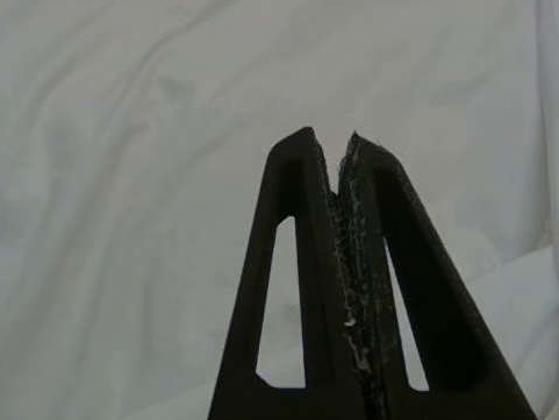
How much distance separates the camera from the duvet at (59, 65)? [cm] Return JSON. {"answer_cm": 40.7}
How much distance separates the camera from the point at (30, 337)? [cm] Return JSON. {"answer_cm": 37.2}
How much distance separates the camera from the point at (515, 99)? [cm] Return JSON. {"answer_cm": 38.4}
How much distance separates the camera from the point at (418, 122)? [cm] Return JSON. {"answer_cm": 38.5}
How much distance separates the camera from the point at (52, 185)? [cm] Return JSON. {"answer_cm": 38.3}
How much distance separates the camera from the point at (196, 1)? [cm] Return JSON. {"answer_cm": 43.6}
